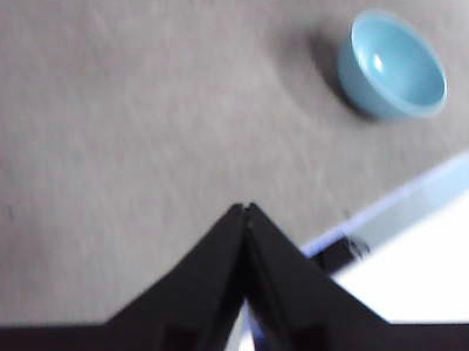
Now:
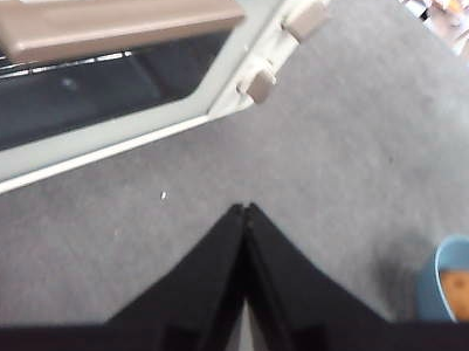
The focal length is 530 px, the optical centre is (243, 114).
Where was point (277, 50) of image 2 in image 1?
out of view
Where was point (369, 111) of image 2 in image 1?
out of view
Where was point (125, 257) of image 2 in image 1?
out of view
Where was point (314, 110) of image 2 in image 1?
out of view
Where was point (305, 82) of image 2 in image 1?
out of view
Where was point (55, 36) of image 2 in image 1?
out of view
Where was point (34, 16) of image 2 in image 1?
out of view
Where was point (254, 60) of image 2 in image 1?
out of view
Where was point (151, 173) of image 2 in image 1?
out of view
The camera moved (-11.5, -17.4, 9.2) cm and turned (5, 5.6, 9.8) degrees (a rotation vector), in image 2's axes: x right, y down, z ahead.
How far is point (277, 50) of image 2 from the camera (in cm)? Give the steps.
Match in image 1: out of view, so can't triangulate
Depth by eye ≈ 43.6 cm
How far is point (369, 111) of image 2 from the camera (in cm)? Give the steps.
Match in image 1: out of view, so can't triangulate
Depth by eye ≈ 65.0 cm
